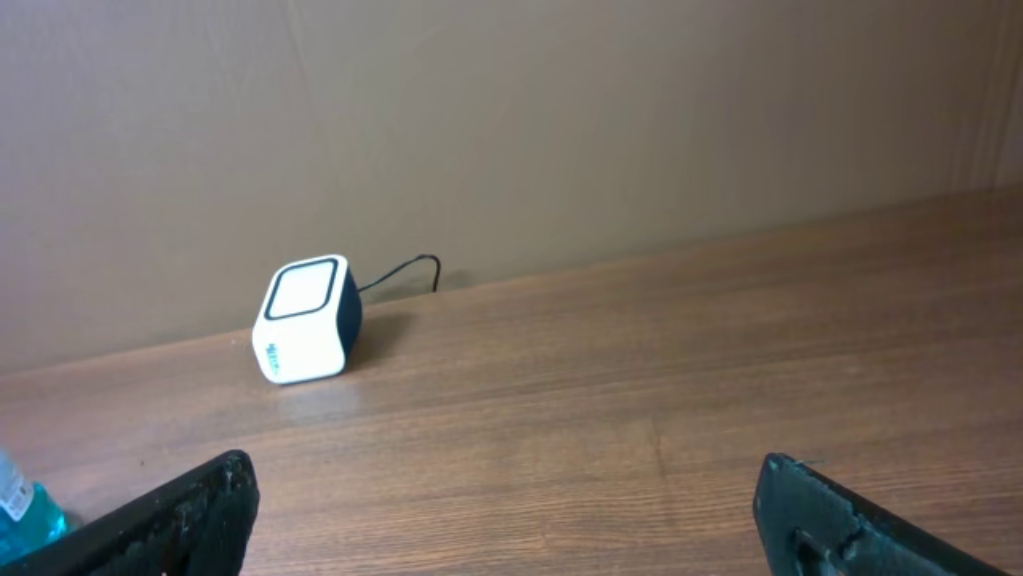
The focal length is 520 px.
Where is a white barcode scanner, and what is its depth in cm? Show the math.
Location: (310, 314)
Edges: (253, 329), (360, 309)
Size in pixels = sqrt((360 - 253)^2 + (329 - 309)^2) = 109 px
True size: about 10.8 cm
Distance from the camera = focal length * true size / size in pixels = 520 * 10.8 / 109 = 51.5 cm
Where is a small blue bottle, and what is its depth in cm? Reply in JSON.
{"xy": [34, 520], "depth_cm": 37.0}
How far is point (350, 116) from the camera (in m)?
0.581
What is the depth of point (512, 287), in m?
0.616
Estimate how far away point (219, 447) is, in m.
0.451
